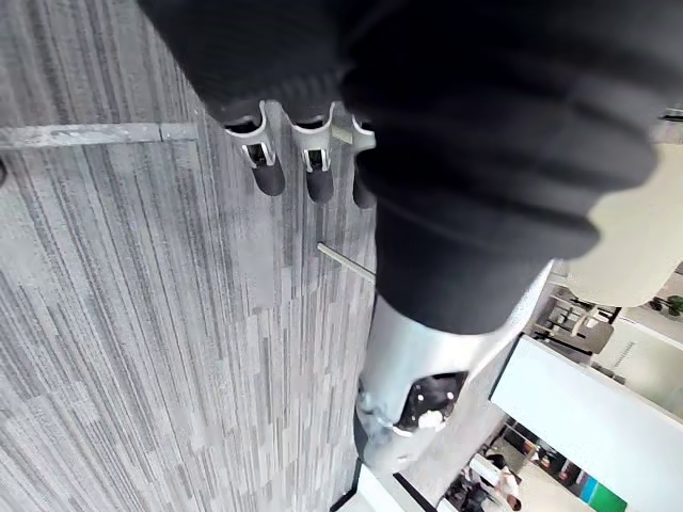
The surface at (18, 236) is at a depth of 50.5 cm.
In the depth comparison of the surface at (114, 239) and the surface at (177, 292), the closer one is the surface at (114, 239).
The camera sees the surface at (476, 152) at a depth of 7.2 cm.
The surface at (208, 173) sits 65.2 cm from the camera.
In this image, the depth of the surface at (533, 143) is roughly 6.7 cm.
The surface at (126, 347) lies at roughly 70.7 cm from the camera.
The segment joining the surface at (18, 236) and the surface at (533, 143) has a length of 71.3 cm.
